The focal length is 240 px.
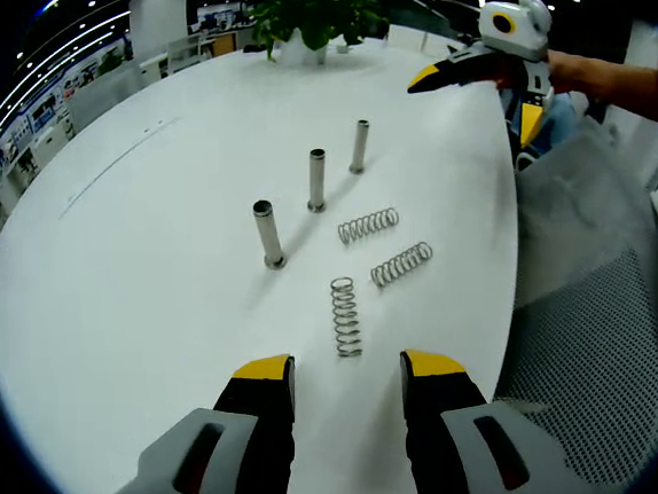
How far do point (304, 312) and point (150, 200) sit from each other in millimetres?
222

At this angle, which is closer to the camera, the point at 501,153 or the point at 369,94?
the point at 501,153

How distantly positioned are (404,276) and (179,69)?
123.39 inches

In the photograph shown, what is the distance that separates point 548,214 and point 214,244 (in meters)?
0.374

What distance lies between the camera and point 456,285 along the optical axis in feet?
0.575

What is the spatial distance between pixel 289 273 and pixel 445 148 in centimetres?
28.2

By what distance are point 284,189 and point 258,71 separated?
1.764 ft

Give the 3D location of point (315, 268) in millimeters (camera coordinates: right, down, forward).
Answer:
(-10, 16, 181)

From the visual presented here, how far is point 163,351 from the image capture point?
5.30 inches

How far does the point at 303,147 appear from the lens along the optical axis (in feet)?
0.908

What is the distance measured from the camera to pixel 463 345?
14.6 cm

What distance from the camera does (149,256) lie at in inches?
7.09

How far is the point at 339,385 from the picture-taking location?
0.133 metres

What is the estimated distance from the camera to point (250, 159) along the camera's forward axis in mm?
260

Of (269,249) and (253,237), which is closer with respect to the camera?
(269,249)

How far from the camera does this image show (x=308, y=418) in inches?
4.71

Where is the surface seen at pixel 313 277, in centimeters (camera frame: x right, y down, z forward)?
(-1.1, 2.3, 17.7)

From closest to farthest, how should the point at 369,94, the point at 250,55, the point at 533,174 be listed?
the point at 533,174 < the point at 369,94 < the point at 250,55

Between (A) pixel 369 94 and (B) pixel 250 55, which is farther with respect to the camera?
(B) pixel 250 55

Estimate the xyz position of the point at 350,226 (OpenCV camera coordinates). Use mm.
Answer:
(17, -17, 199)

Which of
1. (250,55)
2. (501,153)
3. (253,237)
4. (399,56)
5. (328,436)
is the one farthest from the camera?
(399,56)

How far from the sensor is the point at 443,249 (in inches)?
7.72

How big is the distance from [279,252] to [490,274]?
18.1cm
